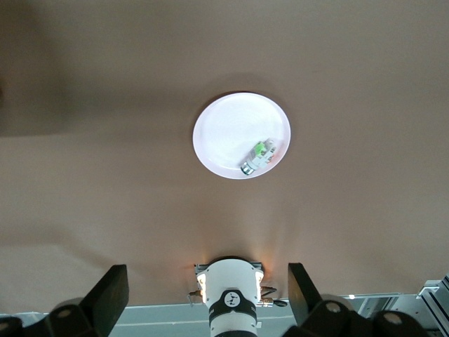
How far should the fingers shift up or down, in the wrist frame, to be in line with the pink plate located at (229, 130)? Answer in a sentence.
You need 9.1 cm up.
Tell me the along-axis distance from the gripper's tips to the pink plate located at (229, 130). Tell me briefly.
Still 36.5 cm.
How far left/right must the TCP travel to sit in line with the pink plate located at (229, 130)? Tell me briefly.
From here, 2.0 cm to the right.
